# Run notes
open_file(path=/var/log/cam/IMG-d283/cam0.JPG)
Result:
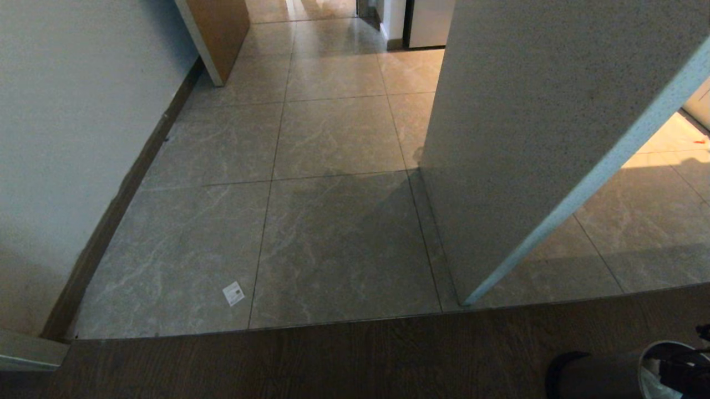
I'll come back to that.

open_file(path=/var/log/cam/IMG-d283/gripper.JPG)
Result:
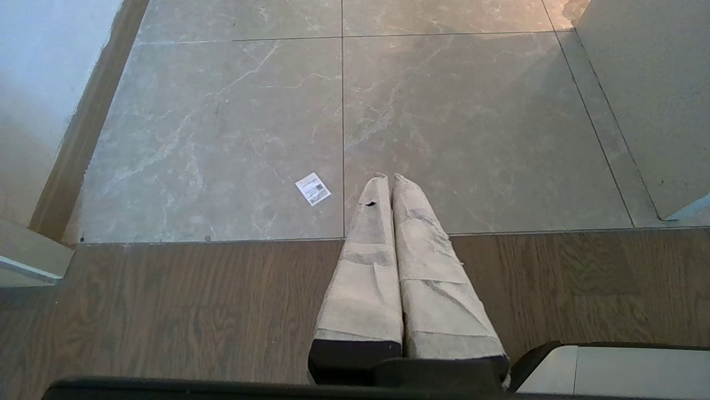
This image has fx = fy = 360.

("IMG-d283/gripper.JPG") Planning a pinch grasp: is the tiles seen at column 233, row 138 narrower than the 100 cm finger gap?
yes
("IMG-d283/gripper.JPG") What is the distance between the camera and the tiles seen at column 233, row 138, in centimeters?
86.6 cm
